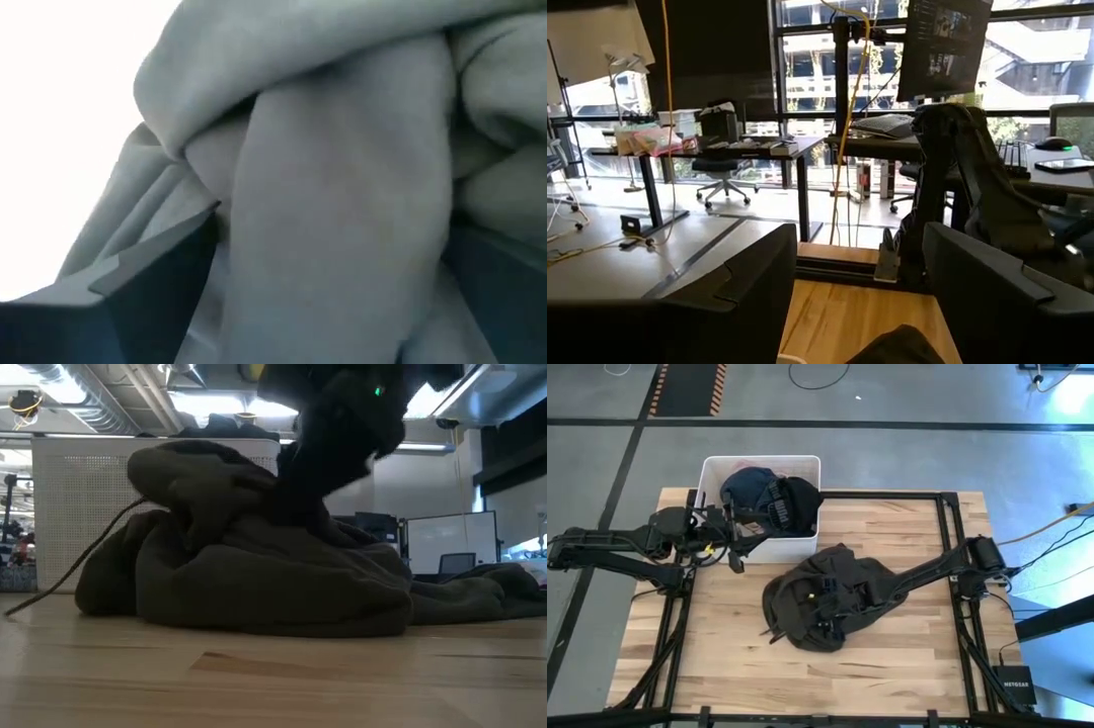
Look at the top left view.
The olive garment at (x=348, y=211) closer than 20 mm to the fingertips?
no
